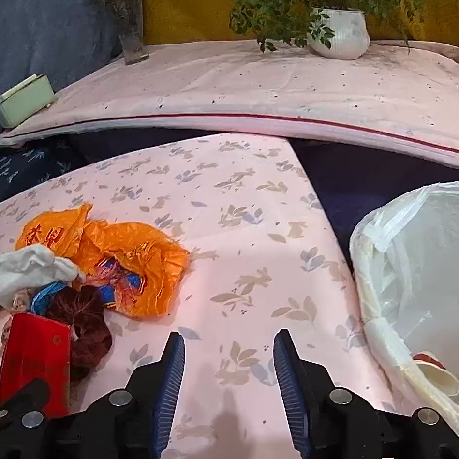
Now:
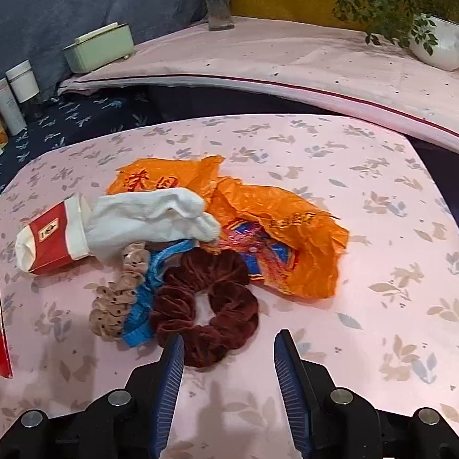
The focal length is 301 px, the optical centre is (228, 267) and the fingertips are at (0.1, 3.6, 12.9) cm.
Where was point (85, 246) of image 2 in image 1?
out of view
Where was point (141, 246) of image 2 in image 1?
[24, 292]
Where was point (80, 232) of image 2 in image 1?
out of view
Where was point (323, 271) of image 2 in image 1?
[157, 292]
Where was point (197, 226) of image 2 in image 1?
[59, 270]
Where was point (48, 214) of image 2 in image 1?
out of view
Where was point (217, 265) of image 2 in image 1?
[77, 299]
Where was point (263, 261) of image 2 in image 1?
[119, 290]
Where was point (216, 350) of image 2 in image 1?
[78, 369]
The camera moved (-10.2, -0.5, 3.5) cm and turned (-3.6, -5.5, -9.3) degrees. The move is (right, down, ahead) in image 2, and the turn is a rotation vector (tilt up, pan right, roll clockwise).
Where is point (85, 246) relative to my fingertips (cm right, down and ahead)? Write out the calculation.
Same point in image 1: out of view, so can't triangulate
Depth: about 24.0 cm
Right of the camera: about -12.4 cm
Down from the camera: about -1.8 cm
From the fingertips = (right, down, depth) - fingertips = (-12.4, -1.8, 24.0) - (0.1, 3.6, 12.9) = (-12.5, -5.4, 11.1) cm
Would closing now pinch that exact spot? no
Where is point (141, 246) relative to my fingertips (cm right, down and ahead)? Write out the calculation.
Same point in image 1: (24, 292)
Lens distortion: too large to triangulate
Depth: about 21.1 cm
Right of the camera: about -6.3 cm
Down from the camera: about -1.5 cm
From the fingertips = (right, down, depth) - fingertips = (-6.3, -1.5, 21.1) - (0.1, 3.6, 12.9) = (-6.4, -5.1, 8.2) cm
Would closing now pinch that exact spot? no
